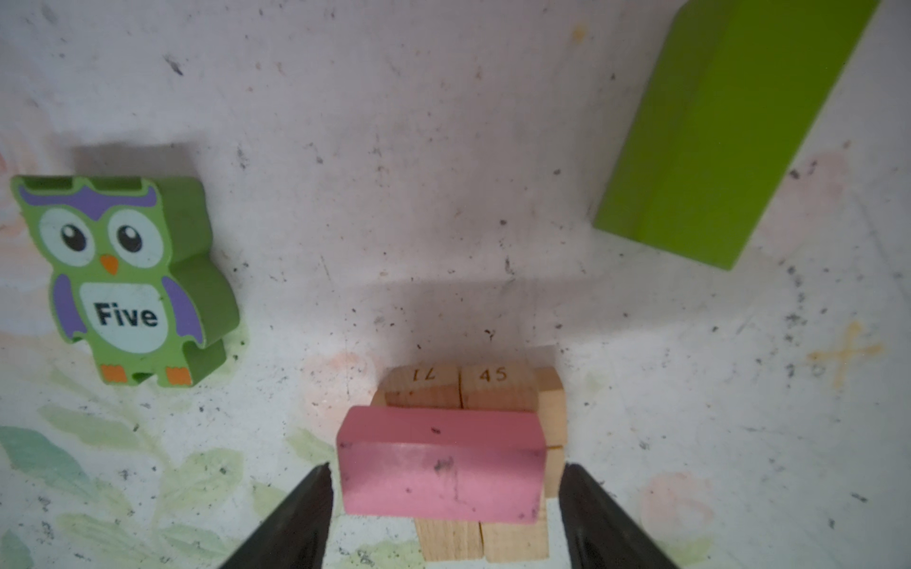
wrist-cam fingertip alignment to the crooked pink block located at (425,463) (centimetres; positive means right and up): [-0.5, 0.8]
jaw tip to the lime-green bar located at (751,60) distance (centimetres): 12.4
